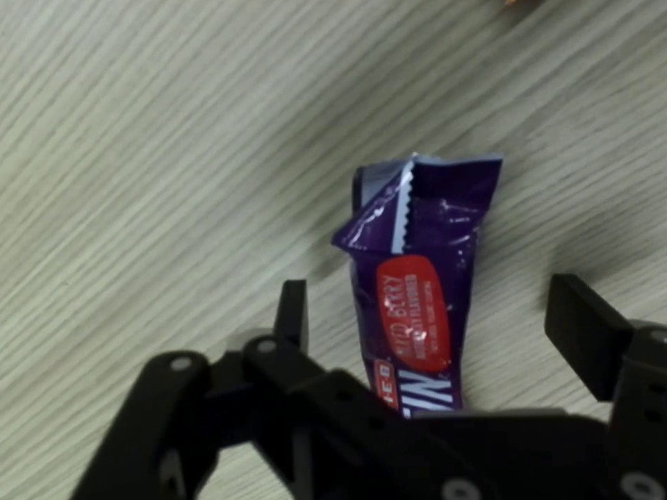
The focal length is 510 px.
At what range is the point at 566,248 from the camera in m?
0.167

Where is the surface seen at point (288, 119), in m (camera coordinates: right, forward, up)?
(-0.015, 0.165, 0.042)

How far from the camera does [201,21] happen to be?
0.158 meters

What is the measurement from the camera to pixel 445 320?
152 mm

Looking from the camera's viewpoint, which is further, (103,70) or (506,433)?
(103,70)

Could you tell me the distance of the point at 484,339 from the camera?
18.3cm

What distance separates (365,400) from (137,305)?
0.136 meters

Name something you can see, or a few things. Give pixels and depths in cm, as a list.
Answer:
- purple wrapped bar [421, 207]: 14.2 cm

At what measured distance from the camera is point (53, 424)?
231mm

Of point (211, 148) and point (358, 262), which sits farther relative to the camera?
point (211, 148)

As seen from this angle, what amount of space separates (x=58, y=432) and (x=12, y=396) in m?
0.026

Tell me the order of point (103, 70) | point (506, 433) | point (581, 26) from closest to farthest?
1. point (506, 433)
2. point (581, 26)
3. point (103, 70)

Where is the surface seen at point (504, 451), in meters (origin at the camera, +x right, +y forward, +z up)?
(0.030, 0.089, -0.035)

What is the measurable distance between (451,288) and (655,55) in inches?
3.42

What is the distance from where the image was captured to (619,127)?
5.97 inches

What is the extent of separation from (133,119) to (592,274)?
162mm

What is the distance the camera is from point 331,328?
19.1 centimetres

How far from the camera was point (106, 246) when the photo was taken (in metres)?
0.193
